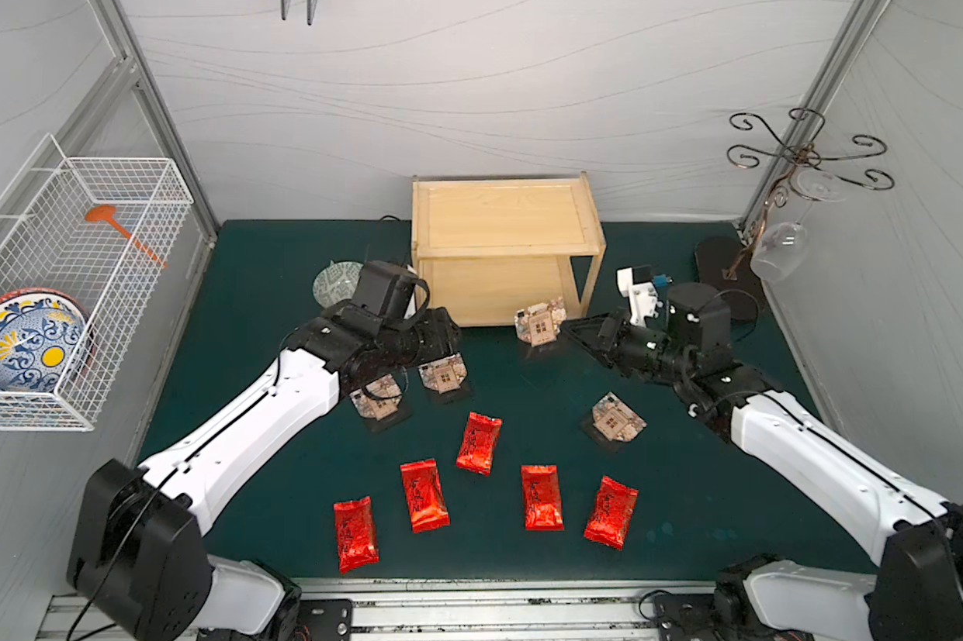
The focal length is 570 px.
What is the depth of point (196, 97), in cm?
103.5
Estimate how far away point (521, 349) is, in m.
0.823
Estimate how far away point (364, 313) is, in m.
0.626
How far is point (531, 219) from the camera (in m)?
0.962
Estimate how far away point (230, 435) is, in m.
0.480
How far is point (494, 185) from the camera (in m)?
1.007
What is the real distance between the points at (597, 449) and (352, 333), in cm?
50.7
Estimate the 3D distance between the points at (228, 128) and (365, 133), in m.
0.256
